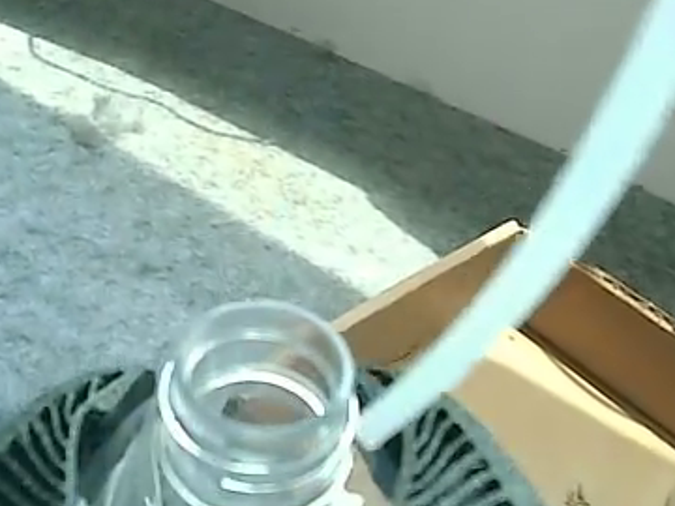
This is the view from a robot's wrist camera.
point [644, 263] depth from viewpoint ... 0.411 m
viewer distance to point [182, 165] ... 0.393 m
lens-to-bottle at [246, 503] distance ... 0.113 m
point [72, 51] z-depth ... 0.449 m
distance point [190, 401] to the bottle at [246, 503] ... 0.015 m
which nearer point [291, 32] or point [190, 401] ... point [190, 401]
